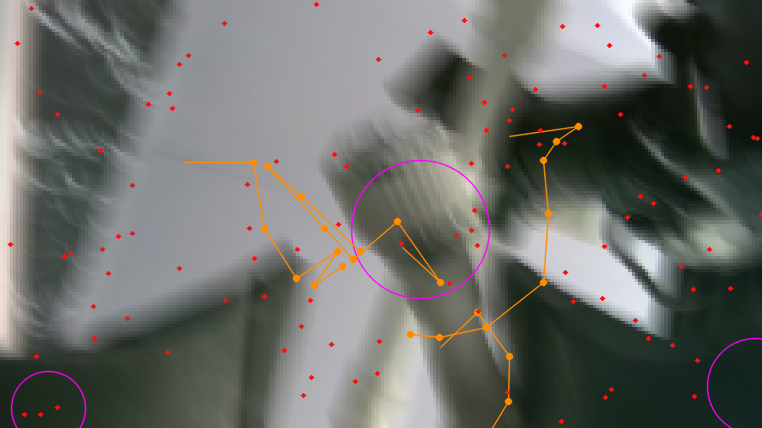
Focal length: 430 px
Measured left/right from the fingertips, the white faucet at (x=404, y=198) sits 0.4 cm to the right.
